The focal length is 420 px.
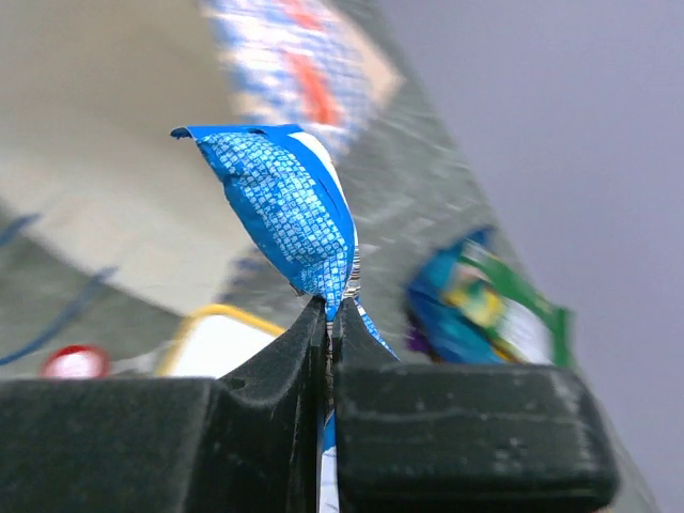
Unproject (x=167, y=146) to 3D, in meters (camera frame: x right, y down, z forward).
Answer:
(-0.192, -0.112, 0.438)

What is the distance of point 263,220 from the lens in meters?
0.132

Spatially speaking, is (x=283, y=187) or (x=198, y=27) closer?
(x=283, y=187)

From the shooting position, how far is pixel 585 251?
2.065ft

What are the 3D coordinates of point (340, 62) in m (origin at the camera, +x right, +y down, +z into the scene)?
(-0.007, -0.145, 0.317)

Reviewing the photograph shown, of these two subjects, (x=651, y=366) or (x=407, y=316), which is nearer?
(x=407, y=316)

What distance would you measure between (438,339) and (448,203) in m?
0.259

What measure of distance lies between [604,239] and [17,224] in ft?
2.277

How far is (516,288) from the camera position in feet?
1.636

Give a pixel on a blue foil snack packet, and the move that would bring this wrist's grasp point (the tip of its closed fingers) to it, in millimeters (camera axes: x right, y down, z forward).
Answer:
(290,215), offset (-16, -29, -17)

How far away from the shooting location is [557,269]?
0.671 m

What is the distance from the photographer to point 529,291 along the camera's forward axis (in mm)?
510

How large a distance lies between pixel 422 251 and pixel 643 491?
0.534 m

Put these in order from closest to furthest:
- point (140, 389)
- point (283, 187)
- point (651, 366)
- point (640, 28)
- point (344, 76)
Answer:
point (140, 389) → point (283, 187) → point (344, 76) → point (640, 28) → point (651, 366)

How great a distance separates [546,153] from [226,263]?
48.9cm

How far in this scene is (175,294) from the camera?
39.2 centimetres

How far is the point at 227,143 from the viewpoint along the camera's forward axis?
5.10 inches

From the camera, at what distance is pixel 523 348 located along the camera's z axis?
445mm
